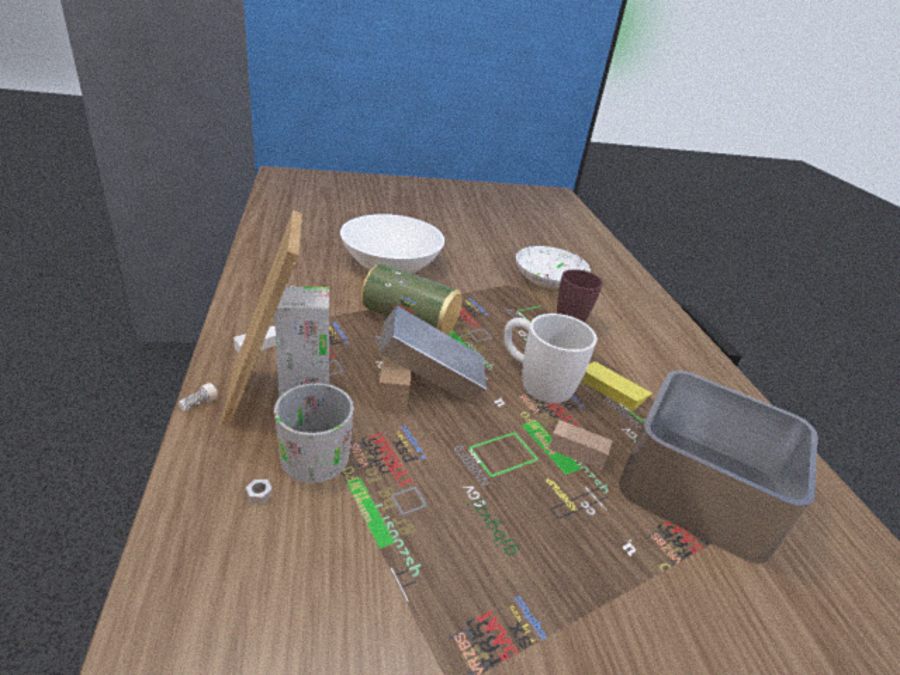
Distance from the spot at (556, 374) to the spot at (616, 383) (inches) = 4.3
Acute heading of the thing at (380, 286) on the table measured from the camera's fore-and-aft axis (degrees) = 68
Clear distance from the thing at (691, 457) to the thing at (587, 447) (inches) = 0.7
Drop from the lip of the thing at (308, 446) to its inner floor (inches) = 2.4
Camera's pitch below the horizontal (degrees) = 34
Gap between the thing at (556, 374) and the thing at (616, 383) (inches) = 0.4
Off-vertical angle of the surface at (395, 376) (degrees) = 89
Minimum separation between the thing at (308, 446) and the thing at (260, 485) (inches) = 0.8
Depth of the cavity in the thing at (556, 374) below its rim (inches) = 3.1
